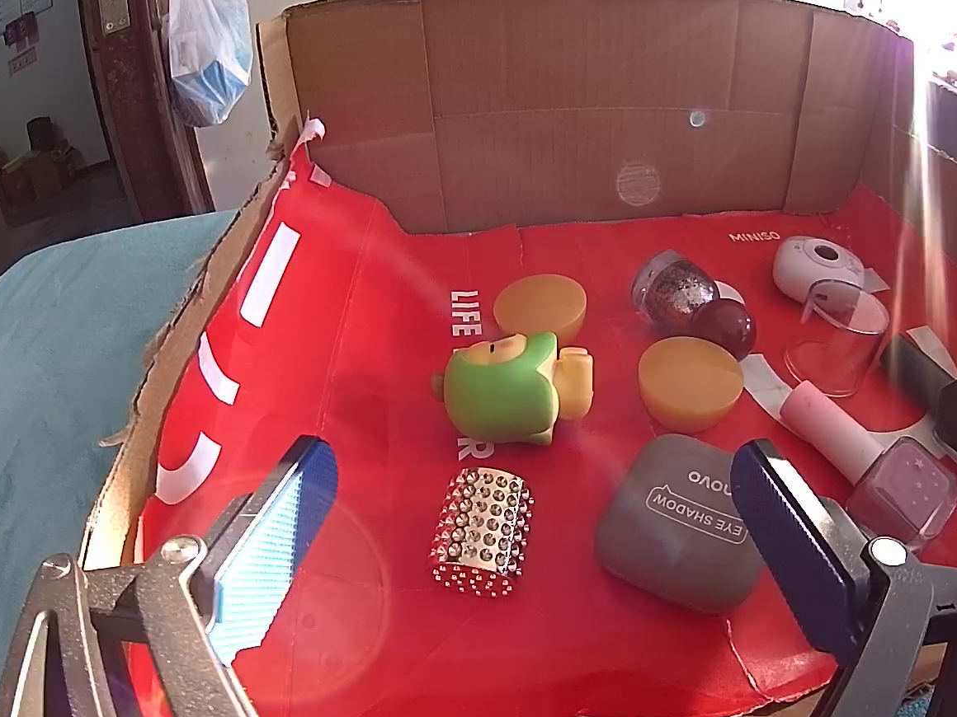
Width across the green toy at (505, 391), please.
3.2 cm

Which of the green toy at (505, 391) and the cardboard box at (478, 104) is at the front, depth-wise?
the green toy

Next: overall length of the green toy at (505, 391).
4.7 cm

